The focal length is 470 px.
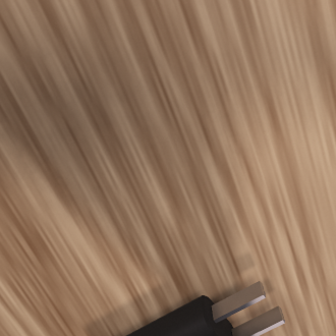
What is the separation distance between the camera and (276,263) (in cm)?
14.7

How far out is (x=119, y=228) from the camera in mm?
139

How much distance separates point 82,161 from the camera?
0.423 ft

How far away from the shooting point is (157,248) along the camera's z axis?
14.3 cm

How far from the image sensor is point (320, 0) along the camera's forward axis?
0.11m

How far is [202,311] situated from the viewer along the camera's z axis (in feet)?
0.46

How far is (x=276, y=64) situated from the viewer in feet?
0.39

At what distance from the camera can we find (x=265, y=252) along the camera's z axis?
5.69 inches

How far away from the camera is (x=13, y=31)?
113mm
